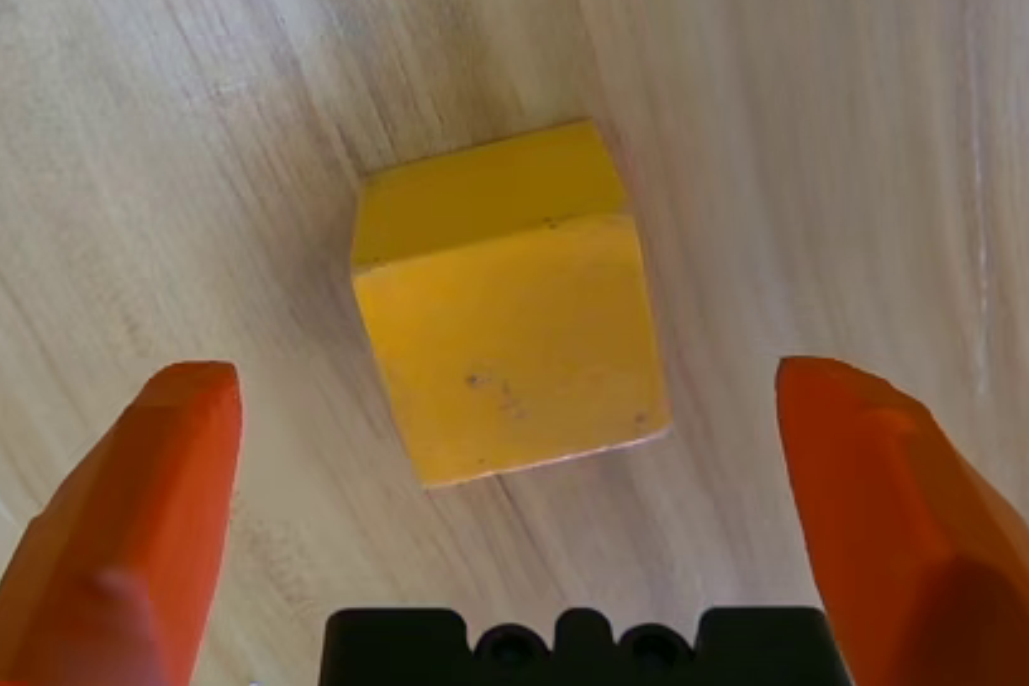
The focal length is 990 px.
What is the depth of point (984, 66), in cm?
16.6
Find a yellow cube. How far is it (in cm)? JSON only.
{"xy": [503, 303], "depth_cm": 14.0}
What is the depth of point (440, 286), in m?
0.139
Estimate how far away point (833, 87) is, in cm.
16.7
